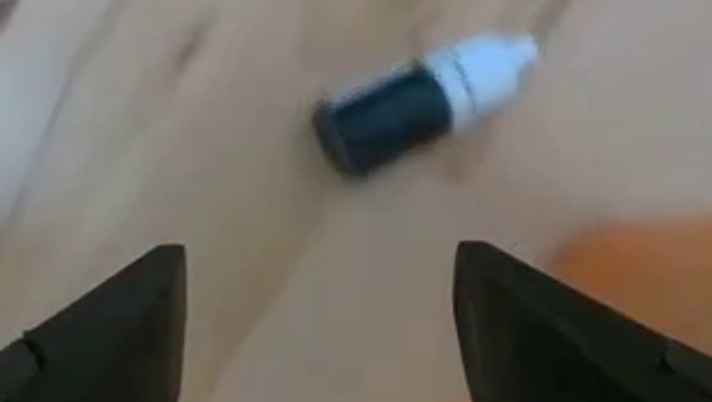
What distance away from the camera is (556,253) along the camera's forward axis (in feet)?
0.588

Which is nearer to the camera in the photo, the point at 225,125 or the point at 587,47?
the point at 225,125

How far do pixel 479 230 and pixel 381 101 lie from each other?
0.134 ft

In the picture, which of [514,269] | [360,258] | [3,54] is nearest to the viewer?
[514,269]

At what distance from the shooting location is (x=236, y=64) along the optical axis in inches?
6.23

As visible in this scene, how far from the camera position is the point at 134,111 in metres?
0.153

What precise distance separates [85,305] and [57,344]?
0.036 ft

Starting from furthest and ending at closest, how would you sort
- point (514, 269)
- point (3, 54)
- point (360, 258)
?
point (360, 258)
point (3, 54)
point (514, 269)

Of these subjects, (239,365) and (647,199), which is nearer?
(239,365)

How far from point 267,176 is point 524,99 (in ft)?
0.200

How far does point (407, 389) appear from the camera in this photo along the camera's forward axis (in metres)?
0.172

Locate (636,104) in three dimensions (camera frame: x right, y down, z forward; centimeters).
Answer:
(6.4, -2.3, 18.3)

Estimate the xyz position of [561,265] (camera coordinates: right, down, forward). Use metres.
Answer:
(0.045, 0.014, 0.179)

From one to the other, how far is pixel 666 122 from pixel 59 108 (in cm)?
13.7

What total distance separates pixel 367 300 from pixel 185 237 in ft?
0.138

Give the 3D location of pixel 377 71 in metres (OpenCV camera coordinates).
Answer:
(0.004, -0.028, 0.166)

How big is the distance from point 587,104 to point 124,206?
10.6cm

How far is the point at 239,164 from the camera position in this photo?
0.159m

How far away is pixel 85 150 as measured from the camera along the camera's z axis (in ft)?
0.495

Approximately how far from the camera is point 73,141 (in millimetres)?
150

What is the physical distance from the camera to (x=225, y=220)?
159mm

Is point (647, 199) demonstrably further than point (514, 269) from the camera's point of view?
Yes

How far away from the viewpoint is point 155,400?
0.086 metres
